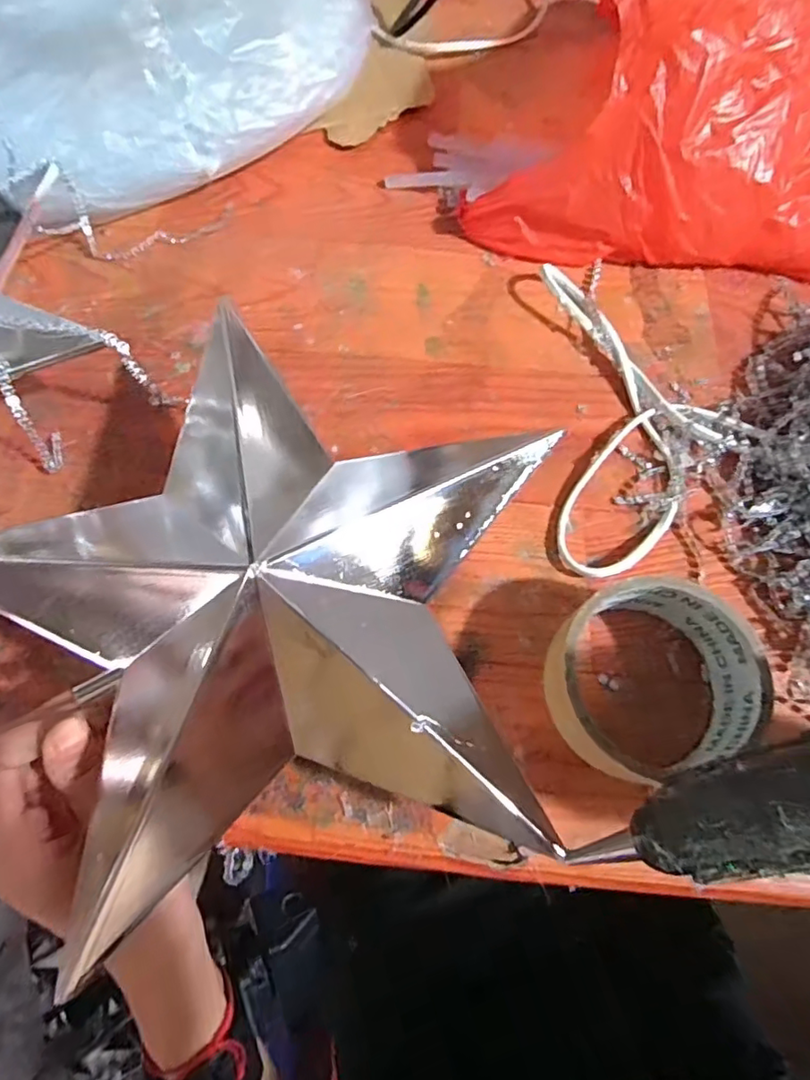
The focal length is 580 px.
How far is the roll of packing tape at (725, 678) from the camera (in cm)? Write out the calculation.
Opposite edges: (543, 681), (772, 681)
True span ≈ 10.2 cm
Span in the image = 772 − 543 = 229 px
Depth = focal length × true span / span in the image = 580 × 10.2 / 229 = 25.8 cm
